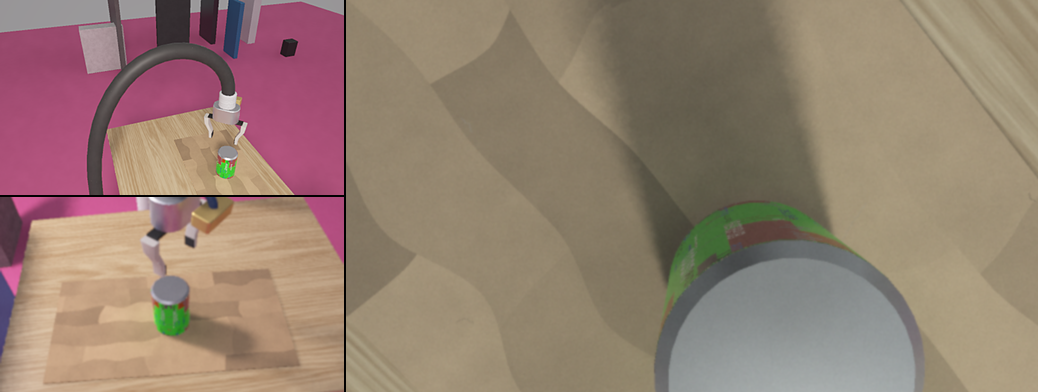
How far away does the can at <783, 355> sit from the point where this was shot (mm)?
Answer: 175 mm
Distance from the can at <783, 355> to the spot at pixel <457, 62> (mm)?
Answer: 184 mm
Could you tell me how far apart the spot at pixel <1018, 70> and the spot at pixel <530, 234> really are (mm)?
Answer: 215 mm
